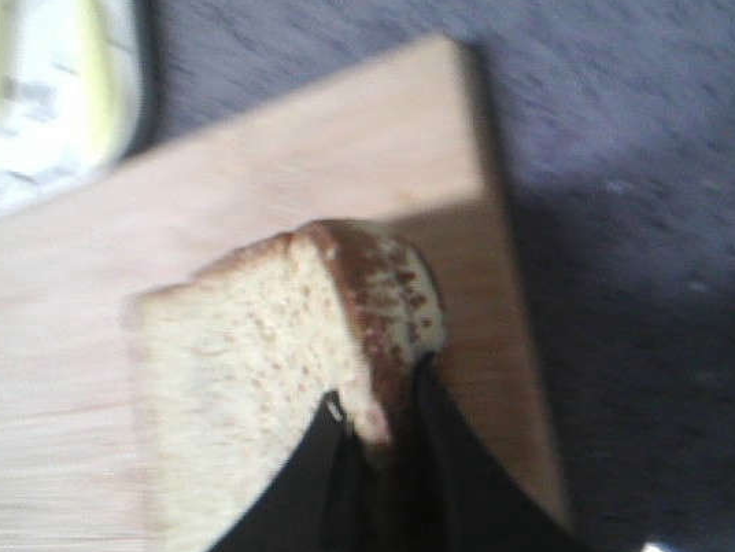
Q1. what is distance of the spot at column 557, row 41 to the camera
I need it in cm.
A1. 19.1 cm

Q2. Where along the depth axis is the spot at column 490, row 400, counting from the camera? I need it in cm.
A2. 17.6 cm

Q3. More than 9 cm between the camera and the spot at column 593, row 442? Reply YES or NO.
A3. YES

